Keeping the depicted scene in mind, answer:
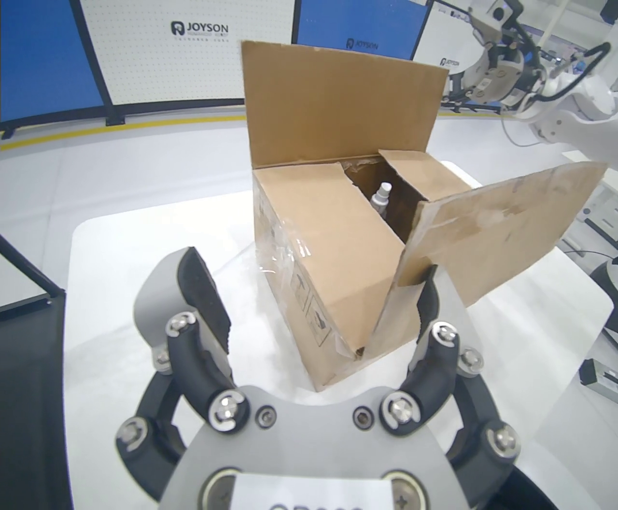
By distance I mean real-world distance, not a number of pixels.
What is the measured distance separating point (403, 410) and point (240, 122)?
7.980 ft

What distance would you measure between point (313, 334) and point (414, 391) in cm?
16.1

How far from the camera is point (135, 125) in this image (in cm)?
171.6

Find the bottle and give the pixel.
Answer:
(384, 192)

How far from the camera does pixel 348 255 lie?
214 mm

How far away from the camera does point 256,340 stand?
310 millimetres

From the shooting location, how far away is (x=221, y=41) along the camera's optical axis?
166.9cm

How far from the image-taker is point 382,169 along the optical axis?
0.364 metres

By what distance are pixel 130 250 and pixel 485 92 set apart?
0.588m

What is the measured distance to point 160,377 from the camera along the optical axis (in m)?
0.077

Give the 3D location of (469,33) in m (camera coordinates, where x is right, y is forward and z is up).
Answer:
(1.921, 2.587, 2.774)

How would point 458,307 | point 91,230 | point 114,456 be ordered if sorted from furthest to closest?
point 91,230 → point 114,456 → point 458,307

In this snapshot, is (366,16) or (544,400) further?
(366,16)

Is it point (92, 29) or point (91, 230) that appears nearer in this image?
point (91, 230)

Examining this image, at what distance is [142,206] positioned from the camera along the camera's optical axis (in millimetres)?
1249

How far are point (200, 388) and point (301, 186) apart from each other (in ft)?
0.773

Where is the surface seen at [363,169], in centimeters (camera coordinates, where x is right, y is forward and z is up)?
(7.3, 34.8, 13.0)

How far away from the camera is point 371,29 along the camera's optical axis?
2107 mm
